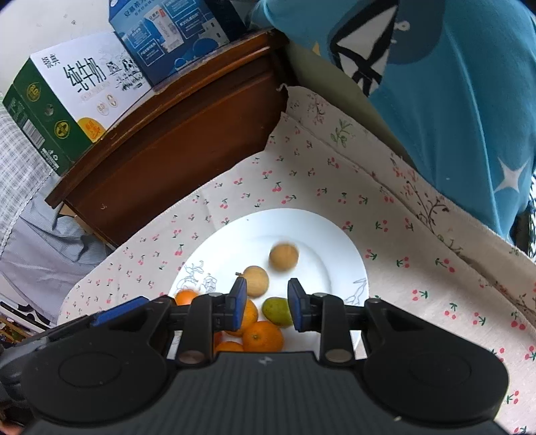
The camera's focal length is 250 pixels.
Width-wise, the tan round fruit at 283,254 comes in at 0.03 m.
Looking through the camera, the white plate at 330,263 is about 0.21 m away.
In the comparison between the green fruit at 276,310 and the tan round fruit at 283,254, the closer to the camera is the green fruit.
